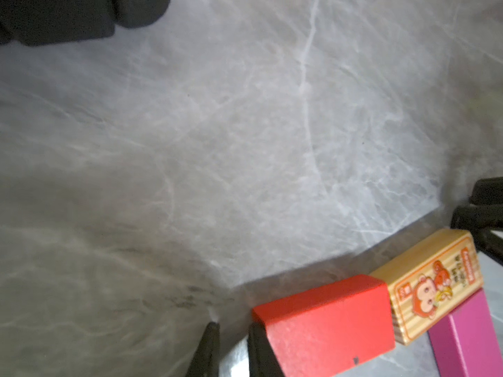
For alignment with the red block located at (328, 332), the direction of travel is right.
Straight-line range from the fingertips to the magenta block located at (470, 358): 12 cm.
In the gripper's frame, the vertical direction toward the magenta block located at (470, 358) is down.
